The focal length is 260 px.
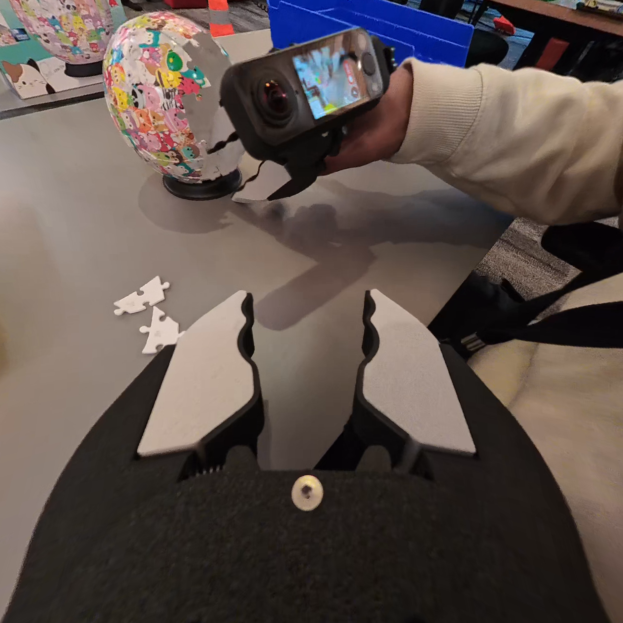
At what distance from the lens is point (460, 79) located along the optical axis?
8.33 inches

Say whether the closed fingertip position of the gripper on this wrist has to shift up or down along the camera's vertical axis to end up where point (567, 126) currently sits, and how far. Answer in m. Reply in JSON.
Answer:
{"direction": "up", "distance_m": 0.146}

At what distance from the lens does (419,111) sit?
0.21m

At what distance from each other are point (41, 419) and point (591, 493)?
1.048ft

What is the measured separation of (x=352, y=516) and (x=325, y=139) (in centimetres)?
23.0

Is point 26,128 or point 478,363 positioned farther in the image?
point 26,128

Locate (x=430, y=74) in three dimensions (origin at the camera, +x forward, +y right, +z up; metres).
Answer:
(0.210, 0.096, 0.190)

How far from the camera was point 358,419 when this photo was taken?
0.07 m

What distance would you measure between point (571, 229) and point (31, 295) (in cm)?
54.9

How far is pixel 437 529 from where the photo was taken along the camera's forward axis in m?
0.04

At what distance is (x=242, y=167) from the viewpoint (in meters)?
0.34

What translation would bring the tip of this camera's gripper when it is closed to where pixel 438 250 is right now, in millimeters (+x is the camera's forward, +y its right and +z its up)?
(146, 142, 58)

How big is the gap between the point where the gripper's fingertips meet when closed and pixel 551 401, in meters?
0.18

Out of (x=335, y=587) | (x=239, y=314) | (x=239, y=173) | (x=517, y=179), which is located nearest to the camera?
(x=335, y=587)

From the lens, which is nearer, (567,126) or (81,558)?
(81,558)

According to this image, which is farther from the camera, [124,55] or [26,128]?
[26,128]

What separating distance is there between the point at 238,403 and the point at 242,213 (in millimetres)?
268

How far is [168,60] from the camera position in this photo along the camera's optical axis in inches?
8.11

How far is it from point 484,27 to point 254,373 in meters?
5.73

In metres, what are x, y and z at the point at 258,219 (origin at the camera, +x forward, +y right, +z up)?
(0.290, -0.059, 0.102)

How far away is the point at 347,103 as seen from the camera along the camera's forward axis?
0.16 metres

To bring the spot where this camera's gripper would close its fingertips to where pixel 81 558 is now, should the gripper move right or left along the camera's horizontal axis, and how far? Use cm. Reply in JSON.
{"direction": "left", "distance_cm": 3.8}

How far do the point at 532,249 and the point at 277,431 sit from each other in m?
1.69

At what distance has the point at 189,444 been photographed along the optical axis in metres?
0.06

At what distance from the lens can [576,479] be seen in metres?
0.14

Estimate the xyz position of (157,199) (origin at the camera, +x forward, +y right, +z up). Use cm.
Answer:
(29.3, -17.3, 12.5)

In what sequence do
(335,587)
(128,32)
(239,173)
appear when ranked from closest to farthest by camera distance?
(335,587) < (128,32) < (239,173)
